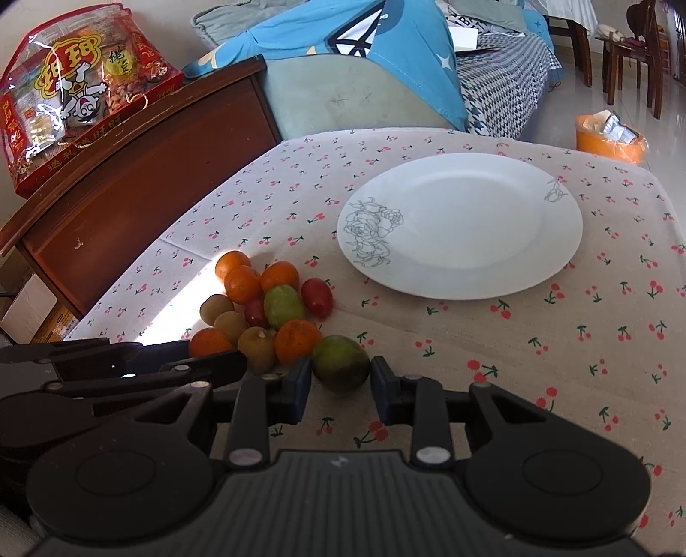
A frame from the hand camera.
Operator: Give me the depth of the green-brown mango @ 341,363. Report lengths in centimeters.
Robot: That's 15.2 centimeters.
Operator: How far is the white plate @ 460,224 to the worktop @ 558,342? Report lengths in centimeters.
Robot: About 12.5 centimeters, straight-line.
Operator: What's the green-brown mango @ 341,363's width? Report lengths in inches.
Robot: That'd be about 1.2 inches.
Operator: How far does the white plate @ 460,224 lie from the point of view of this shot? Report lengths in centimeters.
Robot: Depth: 24.0 centimeters.
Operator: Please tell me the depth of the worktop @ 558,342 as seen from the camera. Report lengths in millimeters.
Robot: Roughly 151 millimeters.
